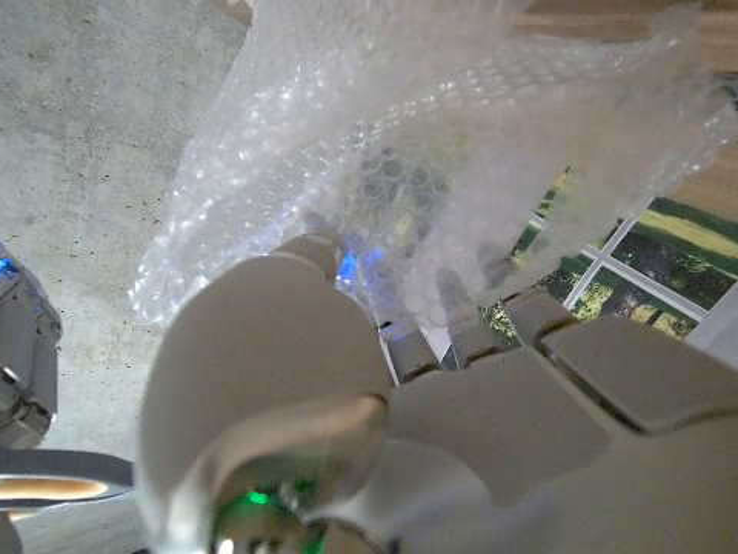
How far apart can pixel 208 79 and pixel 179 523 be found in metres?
0.784

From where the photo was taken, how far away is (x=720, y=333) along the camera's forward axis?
36.3 cm

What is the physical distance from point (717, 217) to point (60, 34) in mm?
921

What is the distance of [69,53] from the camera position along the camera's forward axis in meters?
0.548

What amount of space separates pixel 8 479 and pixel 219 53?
2.349 ft

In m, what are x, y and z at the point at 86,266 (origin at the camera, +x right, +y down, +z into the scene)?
(-0.589, -0.019, 0.699)

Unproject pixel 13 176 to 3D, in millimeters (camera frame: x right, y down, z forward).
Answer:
(-609, -158, 574)

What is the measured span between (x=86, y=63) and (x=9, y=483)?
0.672 meters

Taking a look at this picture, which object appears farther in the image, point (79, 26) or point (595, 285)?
point (79, 26)

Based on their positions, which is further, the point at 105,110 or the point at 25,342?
the point at 105,110

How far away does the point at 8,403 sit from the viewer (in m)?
0.125

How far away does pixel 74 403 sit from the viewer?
0.818 metres

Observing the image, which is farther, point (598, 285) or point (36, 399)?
point (598, 285)

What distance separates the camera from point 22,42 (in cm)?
51.4

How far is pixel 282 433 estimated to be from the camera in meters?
0.047

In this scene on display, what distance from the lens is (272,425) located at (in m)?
0.047

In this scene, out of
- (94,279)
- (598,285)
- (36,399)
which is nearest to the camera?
(36,399)

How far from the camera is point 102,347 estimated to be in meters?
0.791

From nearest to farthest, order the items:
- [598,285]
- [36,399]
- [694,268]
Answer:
[36,399]
[694,268]
[598,285]

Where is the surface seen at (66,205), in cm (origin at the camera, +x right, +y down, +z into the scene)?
(-57.0, -12.3, 63.4)

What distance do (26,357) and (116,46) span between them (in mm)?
651

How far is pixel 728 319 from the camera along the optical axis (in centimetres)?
36.1

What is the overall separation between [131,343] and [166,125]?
49.3 centimetres
